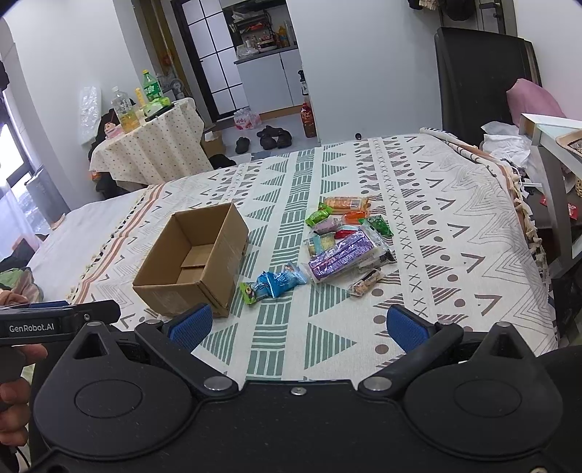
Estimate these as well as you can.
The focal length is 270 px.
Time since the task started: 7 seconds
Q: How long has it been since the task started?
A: It has been 7 seconds since the task started.
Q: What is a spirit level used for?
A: A spirit level is used to check whether a surface is perfectly horizontal or vertical.
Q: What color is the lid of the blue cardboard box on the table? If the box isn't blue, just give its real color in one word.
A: Brown
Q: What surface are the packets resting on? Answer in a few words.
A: A table with a patterned cloth
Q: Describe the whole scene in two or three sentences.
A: A table with a patterned cloth holds an open, empty cardboard box and a pile of colorful snack-like packets. Black gripper parts show at the bottom of the view, and a hand is at the left edge. Behind the table are a white wall, a black chair and a small covered table with bottles on it.
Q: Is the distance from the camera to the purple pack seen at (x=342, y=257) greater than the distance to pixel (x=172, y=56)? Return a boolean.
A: false
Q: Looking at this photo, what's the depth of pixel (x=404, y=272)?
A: about 0.410 m
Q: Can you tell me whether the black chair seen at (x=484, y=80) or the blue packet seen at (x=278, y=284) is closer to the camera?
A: the blue packet
